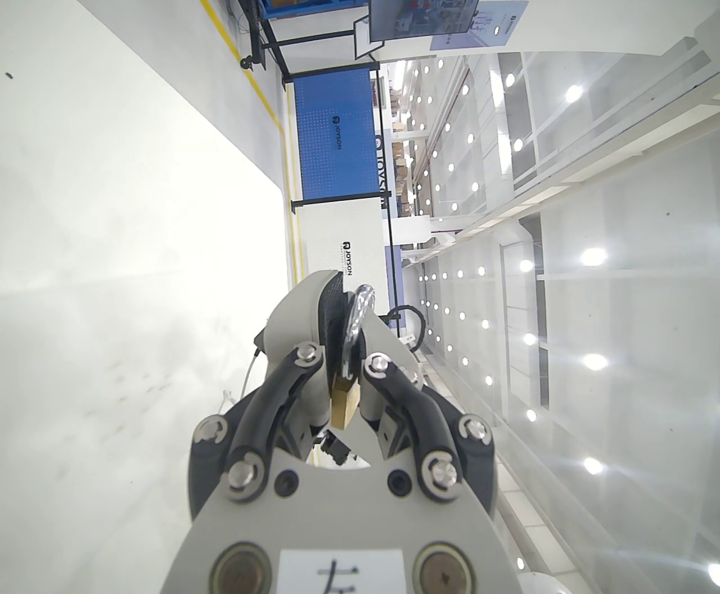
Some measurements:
Which of the two, point [568, 167] or point [497, 92], is further from the camera? Reply in plain English.
Answer: Point [497, 92], it's more distant.
Taking depth into account, what's the distance between point [152, 522] and point [568, 167], in meters? Reply in plain English.
Answer: Just about 8.18 metres.
How far away from the viewer does point [575, 546] sit, in meters? Reply in plain English.
Answer: 5.63 metres, roughly.
What depth would a depth sensor at the camera report for point [59, 300], in meters? Reply in plain English.
Answer: About 0.17 metres.
Not the pixel distance, the real one: how far is point [529, 216] from point [575, 546], in meters? Reply in plain English.
Answer: I'd say 8.54 metres.
Which lies at a shorter distance from the camera: point [152, 522] or point [568, 566]? Reply in plain English.
Answer: The nearer one is point [152, 522].
Looking at this photo, what's the depth of point [529, 216], in meters? Reply in plain English.
Answer: Estimated at 7.77 metres.
